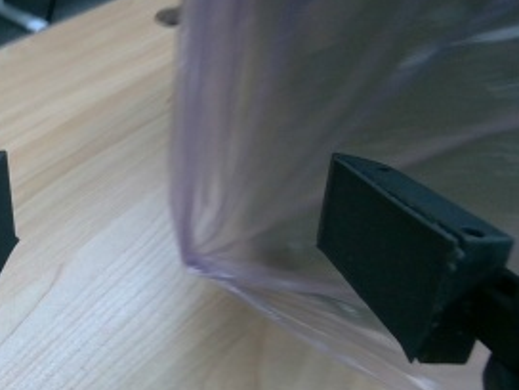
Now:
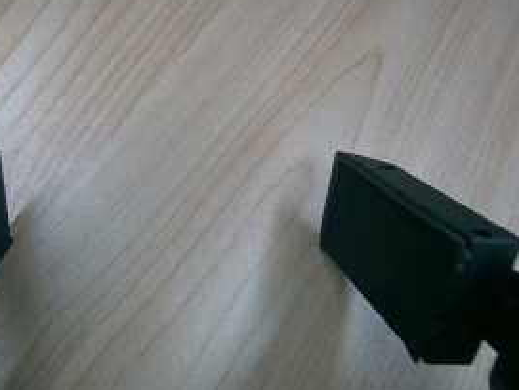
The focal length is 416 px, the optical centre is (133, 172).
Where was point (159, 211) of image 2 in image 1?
out of view
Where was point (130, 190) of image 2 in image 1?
out of view
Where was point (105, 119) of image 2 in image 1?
out of view
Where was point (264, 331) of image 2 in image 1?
out of view
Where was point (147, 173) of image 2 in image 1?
out of view
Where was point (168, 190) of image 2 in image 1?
out of view
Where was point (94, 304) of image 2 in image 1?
out of view
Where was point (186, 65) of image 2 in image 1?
out of view
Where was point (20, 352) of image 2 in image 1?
out of view
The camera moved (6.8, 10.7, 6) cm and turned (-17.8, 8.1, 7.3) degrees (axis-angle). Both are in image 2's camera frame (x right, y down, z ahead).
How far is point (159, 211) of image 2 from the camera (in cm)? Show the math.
Match in image 1: out of view, so can't triangulate
Estimated depth: about 10.7 cm
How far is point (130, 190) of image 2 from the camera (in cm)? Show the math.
Match in image 1: out of view, so can't triangulate
Estimated depth: about 10.9 cm
